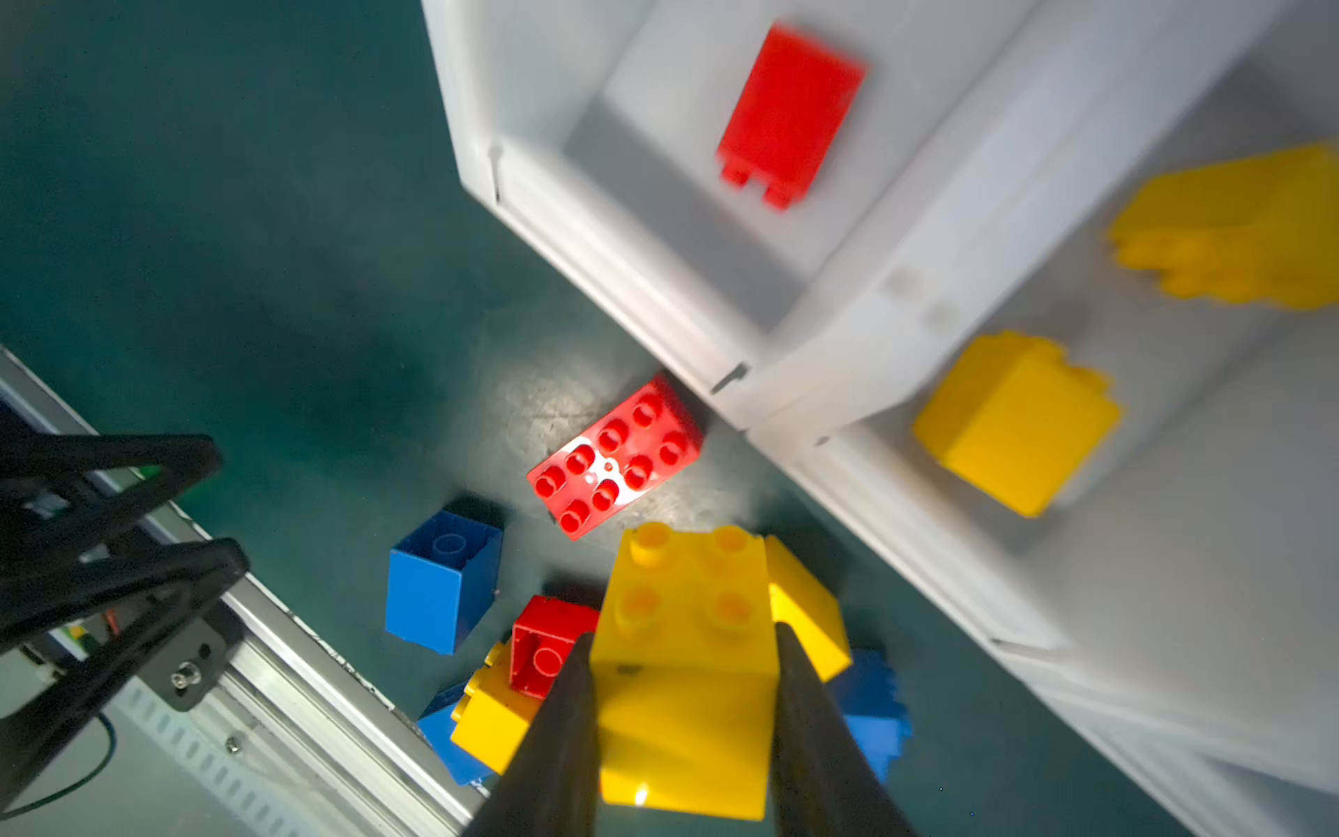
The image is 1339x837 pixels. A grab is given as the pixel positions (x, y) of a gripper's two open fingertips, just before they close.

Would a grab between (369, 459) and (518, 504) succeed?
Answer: No

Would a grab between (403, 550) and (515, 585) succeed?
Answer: Yes

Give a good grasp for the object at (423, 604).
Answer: [[411, 508], [516, 561]]

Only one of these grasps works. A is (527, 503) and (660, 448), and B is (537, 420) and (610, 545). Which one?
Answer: B

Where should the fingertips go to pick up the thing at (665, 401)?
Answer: [[580, 397], [658, 508]]

